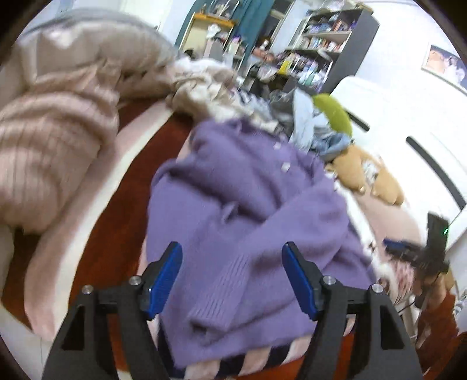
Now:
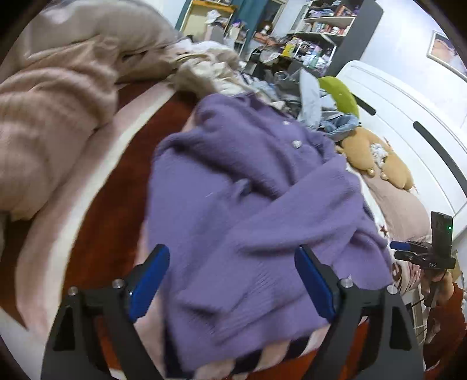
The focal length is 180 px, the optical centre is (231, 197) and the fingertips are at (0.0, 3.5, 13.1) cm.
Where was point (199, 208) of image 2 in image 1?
[193, 229]
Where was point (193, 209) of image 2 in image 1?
[186, 231]
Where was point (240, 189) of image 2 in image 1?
[228, 212]
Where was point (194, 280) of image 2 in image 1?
[186, 293]
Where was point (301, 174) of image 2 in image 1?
[289, 196]
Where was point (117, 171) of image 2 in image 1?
[119, 193]
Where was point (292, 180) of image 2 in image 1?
[279, 202]
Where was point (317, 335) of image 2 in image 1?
[298, 345]
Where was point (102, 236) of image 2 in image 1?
[107, 251]
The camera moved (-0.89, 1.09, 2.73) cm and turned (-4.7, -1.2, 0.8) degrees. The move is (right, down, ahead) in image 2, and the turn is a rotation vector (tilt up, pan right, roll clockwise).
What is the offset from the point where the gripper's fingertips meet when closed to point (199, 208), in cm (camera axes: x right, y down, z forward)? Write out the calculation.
In image 1: (193, 229)
Lens distortion: small
With the camera's turn undone = (193, 229) rotated by (4.7, 1.2, -0.8) degrees = (198, 214)
Disparity in y = 214 - 208 = 6 px, too small to triangulate
Depth ≈ 16.9 cm
Right of the camera = (x - centre x) · depth / focal length = (199 - 231) · 16.9 / 180 = -3.0 cm
Down from the camera = (y - centre y) · depth / focal length = (208 - 197) · 16.9 / 180 = 1.0 cm
From the fingertips = (right, down, depth) - fingertips = (-3.0, 1.0, 16.9) - (0.0, 3.5, 13.1) = (-3.0, -2.5, 3.8) cm
Is that point where the fingertips would close? no
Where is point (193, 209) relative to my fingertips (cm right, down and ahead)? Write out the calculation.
In image 1: (186, 231)
Lens distortion: small
With the camera's turn undone = (186, 231) rotated by (4.7, 1.2, -0.8) degrees = (191, 216)
Disparity in y = 216 - 209 = 7 px, too small to triangulate
Depth ≈ 16.8 cm
Right of the camera ≈ -3.7 cm
Down from the camera ≈ 1.1 cm
From the fingertips = (right, down, depth) - fingertips = (-3.7, 1.1, 16.8) - (0.0, 3.5, 13.1) = (-3.7, -2.4, 3.7) cm
Is that point where the fingertips would close? no
